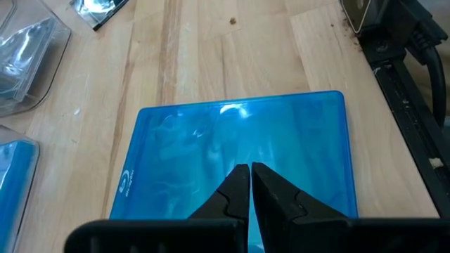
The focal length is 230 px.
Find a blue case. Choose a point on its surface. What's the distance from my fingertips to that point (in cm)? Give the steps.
Where the fingertips would meet: at (247, 169), depth ≈ 11.0 cm
Blue case: at (282, 131), depth ≈ 15.8 cm
Forward = object depth − fingertip depth = 15.8 − 11.0 = 4.8 cm
Right of the fingertips ≈ 2.8 cm
Down from the fingertips ≈ -1.8 cm
Distance = √(forward² + right² + down²) = √(4.8² + 2.8² + (-1.8)²) = 5.8 cm
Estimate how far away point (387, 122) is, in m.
0.14
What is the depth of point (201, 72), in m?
0.22
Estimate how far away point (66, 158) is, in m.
0.23
